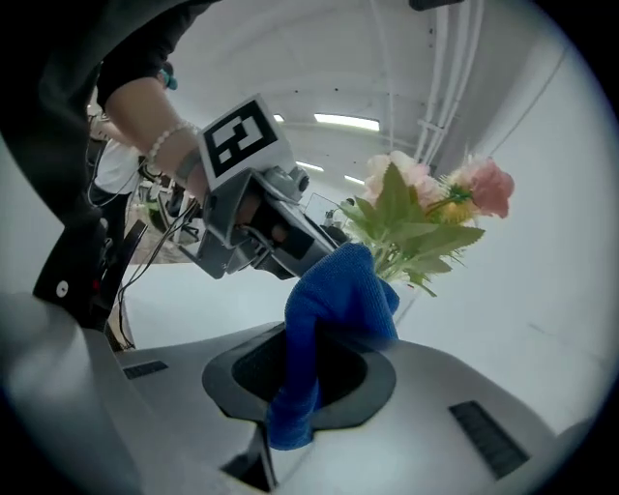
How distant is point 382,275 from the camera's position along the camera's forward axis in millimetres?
128

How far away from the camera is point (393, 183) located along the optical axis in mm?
94

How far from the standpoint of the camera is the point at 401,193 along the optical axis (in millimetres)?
98

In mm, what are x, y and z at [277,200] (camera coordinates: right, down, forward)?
(-22, -34, 103)

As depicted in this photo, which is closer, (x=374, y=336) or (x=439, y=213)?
(x=374, y=336)

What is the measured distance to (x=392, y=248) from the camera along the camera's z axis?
121 millimetres

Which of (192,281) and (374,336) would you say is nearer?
(374,336)

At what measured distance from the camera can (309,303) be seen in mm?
86

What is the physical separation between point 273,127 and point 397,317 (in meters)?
1.697

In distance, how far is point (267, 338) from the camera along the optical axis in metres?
0.072

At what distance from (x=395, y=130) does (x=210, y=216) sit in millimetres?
3810

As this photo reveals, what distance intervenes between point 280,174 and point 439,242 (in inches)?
5.47

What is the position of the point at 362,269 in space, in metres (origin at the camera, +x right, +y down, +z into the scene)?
(0.035, 0.014, 0.089)

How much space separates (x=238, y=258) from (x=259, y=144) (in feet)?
0.331

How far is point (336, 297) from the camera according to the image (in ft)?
0.283

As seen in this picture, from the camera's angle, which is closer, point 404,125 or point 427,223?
point 427,223

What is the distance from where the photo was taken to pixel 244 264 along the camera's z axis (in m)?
0.138

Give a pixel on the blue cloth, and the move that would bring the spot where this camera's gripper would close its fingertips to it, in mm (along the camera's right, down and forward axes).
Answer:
[333, 300], offset (23, -21, -21)
